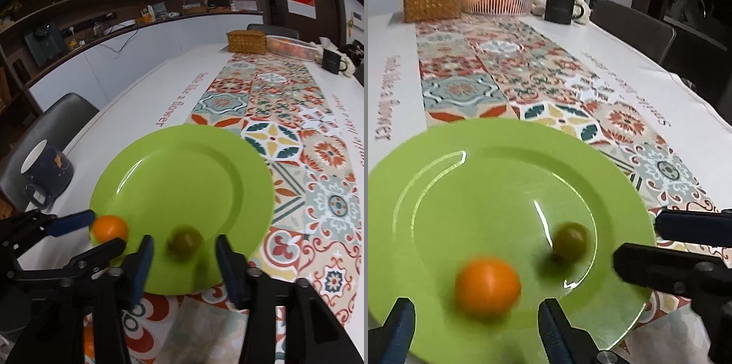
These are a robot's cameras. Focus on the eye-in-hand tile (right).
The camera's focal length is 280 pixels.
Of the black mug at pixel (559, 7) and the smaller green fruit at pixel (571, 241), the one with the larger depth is the black mug.
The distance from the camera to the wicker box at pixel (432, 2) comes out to 597 mm.
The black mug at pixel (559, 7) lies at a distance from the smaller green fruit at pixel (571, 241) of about 793 mm.
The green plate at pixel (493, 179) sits 219 mm from the camera.
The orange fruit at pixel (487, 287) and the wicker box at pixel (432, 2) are 764 mm apart.
